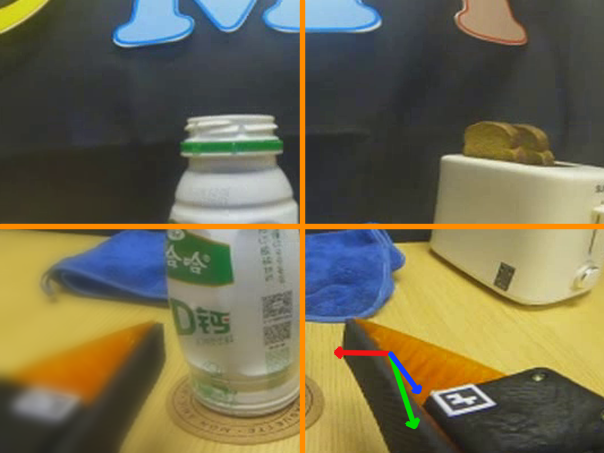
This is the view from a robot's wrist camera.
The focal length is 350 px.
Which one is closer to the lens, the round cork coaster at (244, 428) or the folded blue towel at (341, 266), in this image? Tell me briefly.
Closer: the round cork coaster
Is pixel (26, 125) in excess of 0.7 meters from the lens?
no
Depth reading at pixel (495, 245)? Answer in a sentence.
It's about 0.305 meters away.
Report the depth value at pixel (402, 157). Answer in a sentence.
It's roughly 0.440 meters from the lens.
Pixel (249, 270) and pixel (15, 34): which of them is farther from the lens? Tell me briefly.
pixel (15, 34)
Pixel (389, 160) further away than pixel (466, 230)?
yes
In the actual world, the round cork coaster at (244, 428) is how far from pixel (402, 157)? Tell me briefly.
Around 0.401 meters, point to point.
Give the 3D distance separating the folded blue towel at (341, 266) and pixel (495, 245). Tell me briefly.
Around 0.168 meters.
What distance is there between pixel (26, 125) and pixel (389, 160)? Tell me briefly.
0.564 meters or so.
